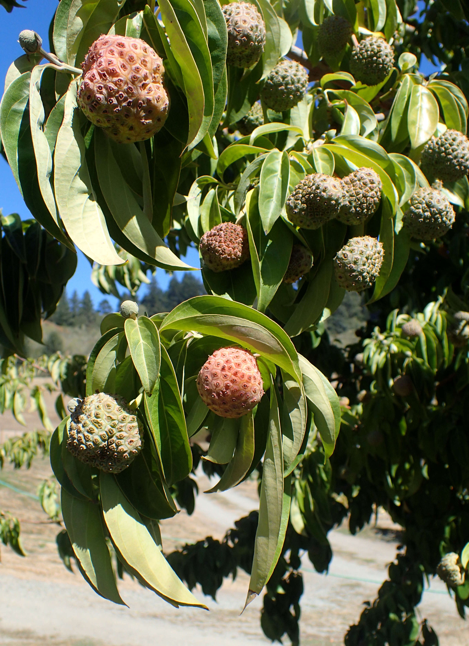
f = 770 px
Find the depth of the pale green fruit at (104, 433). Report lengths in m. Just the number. 0.289
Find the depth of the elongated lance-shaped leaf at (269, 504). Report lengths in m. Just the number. 0.290
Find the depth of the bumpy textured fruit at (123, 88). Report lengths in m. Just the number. 0.283
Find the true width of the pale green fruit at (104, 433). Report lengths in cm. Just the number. 2.8
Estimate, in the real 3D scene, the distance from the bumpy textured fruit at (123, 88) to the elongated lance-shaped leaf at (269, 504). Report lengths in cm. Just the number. 16.3
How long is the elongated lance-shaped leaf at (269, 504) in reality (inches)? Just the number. 3.3
